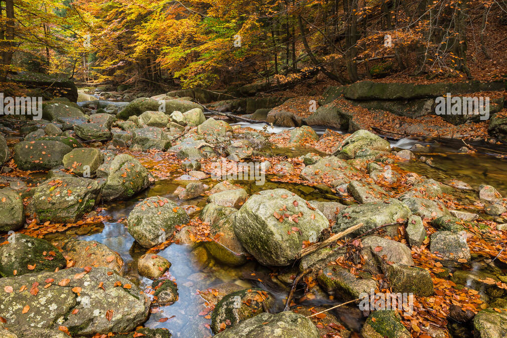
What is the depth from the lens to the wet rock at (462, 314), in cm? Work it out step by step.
Opposite edges: (449, 308), (474, 317)
Real size across the line of sight ~ 36.0 cm
Size in pixels = sqrt((474 - 449)**2 + (317 - 308)**2) = 27 px
Focal length ~ 270 px
Depth = focal length * real size / size in pixels = 270 * 36.0 / 27 = 360.0 cm
